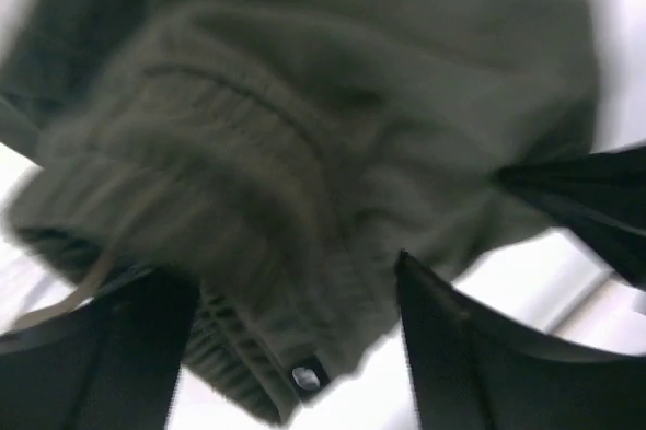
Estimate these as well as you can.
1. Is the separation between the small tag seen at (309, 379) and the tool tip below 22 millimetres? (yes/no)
No.
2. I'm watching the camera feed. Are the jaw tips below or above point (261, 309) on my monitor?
Above.
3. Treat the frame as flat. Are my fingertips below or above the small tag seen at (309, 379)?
Above.
